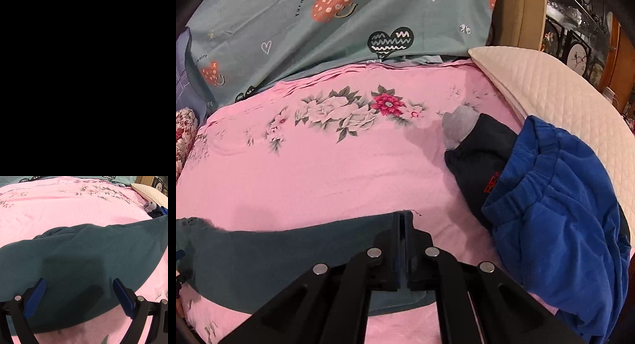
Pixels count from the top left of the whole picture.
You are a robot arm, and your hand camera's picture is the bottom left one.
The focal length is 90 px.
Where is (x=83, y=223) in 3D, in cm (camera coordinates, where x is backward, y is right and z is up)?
(-21.5, 0.0, 8.8)

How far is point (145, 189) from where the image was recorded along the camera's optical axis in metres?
0.506

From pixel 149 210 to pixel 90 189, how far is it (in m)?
0.377

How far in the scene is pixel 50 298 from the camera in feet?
0.354

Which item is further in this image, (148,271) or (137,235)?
(137,235)

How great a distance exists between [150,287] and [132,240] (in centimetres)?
10.4

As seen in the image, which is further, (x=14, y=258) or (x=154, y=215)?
(x=154, y=215)

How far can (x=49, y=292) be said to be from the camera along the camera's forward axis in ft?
0.365

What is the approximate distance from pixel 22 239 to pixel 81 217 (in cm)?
15.5

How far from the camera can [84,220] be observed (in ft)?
0.732

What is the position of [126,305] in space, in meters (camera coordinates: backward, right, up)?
(-0.077, 0.041, -0.044)

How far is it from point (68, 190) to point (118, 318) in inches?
18.02

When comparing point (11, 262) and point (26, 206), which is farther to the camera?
point (26, 206)

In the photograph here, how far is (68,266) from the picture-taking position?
131 mm

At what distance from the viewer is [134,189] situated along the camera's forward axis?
58.6 cm

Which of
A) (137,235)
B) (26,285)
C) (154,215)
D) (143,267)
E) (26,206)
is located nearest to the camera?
(26,285)

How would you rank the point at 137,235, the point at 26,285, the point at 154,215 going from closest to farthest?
the point at 26,285 < the point at 137,235 < the point at 154,215

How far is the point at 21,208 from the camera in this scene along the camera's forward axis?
0.219 metres

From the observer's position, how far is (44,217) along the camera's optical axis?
20.9 centimetres

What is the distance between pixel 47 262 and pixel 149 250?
0.656 ft

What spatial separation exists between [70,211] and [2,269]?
0.222 m

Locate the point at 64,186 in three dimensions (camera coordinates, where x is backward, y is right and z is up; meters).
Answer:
(-0.344, -0.090, 0.351)

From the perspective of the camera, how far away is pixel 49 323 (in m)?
0.093
